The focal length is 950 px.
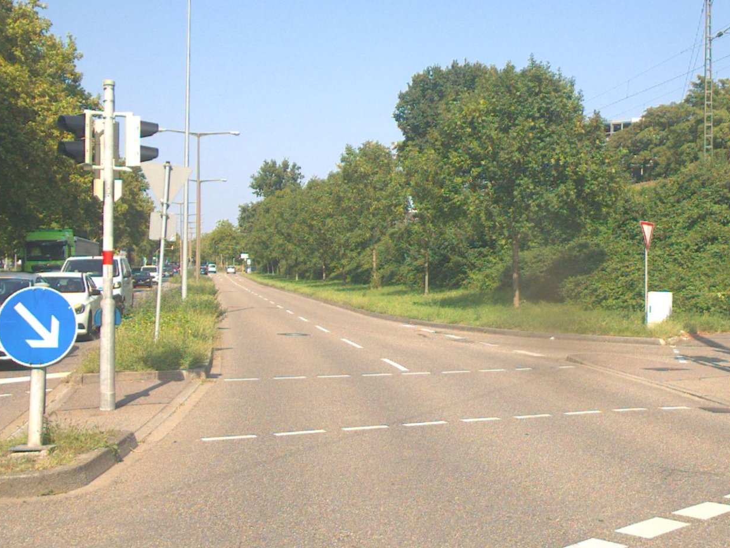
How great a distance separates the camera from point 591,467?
7.78 metres

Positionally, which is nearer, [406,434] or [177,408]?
[406,434]

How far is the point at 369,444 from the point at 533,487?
2.24 m

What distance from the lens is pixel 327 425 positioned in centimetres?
1007

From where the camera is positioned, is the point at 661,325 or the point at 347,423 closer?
the point at 347,423

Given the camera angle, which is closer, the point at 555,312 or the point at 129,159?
the point at 129,159

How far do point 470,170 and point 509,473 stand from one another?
25590 mm

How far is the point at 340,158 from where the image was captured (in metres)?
63.1

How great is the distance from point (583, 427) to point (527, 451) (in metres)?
1.67

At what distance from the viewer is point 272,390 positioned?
1315 centimetres

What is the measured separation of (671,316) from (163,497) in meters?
21.6

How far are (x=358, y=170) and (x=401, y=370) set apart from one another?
45906 mm

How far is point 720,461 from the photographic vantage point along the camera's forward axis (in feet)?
26.2

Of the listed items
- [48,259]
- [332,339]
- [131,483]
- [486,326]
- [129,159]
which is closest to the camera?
[131,483]

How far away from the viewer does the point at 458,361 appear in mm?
17087

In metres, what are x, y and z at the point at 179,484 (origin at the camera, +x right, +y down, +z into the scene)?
(-1.37, 1.48, 7.19)

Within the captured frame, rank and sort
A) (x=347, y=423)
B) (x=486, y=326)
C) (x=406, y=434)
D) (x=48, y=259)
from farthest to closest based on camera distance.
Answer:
1. (x=48, y=259)
2. (x=486, y=326)
3. (x=347, y=423)
4. (x=406, y=434)

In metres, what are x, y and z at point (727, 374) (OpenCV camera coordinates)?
(5.90, 1.56, 15.08)

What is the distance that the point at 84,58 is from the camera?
193 ft

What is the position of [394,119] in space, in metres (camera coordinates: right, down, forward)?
(2.08, -10.23, 66.23)

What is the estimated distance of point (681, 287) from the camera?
29165mm

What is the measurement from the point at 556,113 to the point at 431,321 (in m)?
7.77

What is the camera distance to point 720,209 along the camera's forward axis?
33292mm
